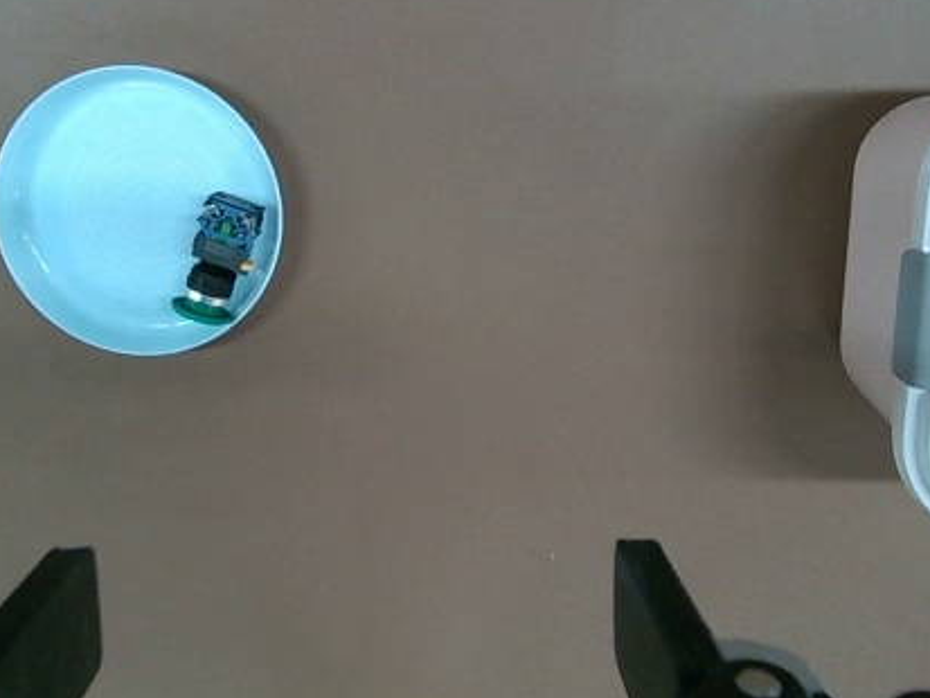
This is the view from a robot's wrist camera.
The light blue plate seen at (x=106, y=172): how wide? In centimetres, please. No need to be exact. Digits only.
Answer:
18
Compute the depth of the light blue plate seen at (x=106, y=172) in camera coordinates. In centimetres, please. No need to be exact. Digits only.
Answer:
56
